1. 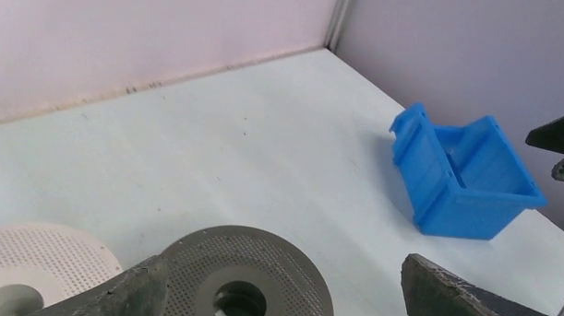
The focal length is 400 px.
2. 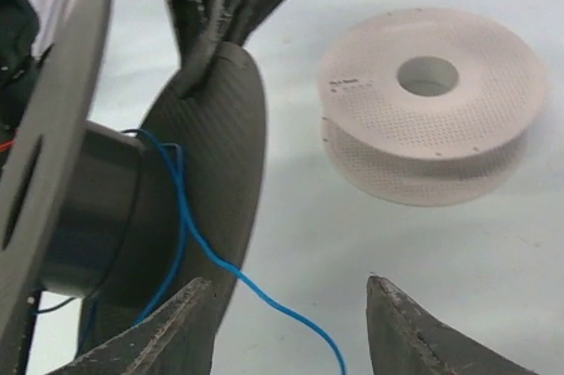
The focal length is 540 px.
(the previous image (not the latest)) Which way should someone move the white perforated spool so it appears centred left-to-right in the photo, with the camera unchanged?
Right.

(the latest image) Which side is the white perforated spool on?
Right.

